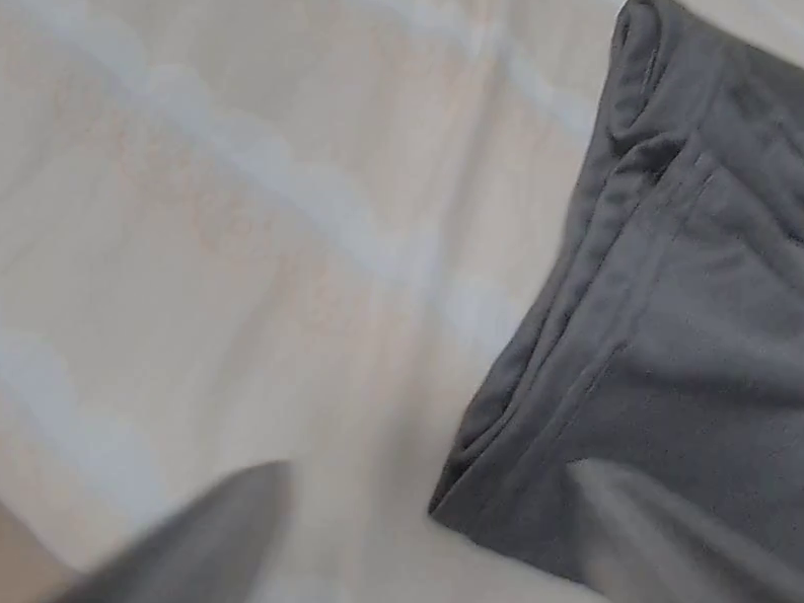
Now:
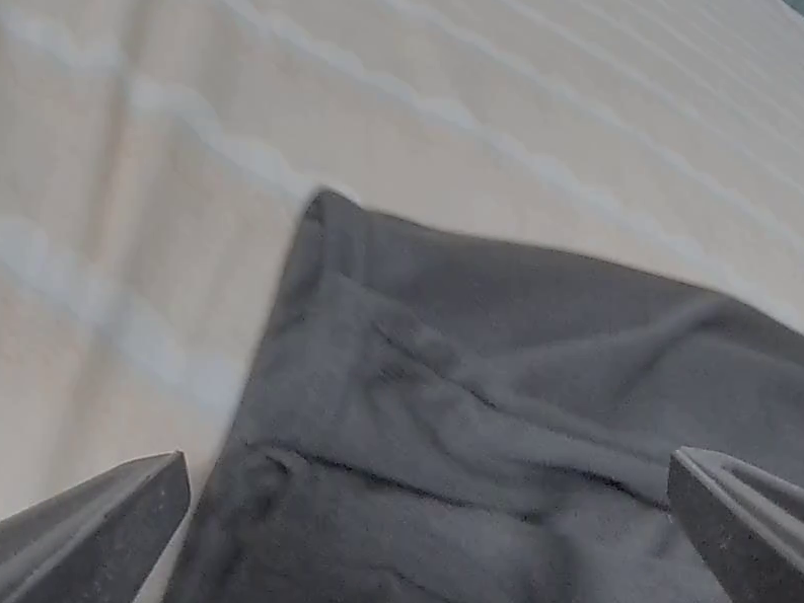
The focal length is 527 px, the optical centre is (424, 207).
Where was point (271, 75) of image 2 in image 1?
out of view
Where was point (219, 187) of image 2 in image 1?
out of view
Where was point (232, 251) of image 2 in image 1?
[575, 25]
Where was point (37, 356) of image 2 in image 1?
[435, 68]
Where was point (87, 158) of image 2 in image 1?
out of view
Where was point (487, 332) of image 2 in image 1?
[774, 117]
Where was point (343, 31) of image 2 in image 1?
out of view
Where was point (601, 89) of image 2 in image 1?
out of view
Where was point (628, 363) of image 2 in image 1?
out of view
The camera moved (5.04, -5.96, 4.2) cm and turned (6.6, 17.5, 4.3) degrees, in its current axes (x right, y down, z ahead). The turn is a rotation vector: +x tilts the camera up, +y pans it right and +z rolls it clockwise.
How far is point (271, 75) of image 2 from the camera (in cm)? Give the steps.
Match in image 1: out of view, so can't triangulate
Depth by eye: about 20.8 cm
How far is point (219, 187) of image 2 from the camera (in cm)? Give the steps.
Match in image 1: out of view, so can't triangulate
Depth by eye: about 16.6 cm
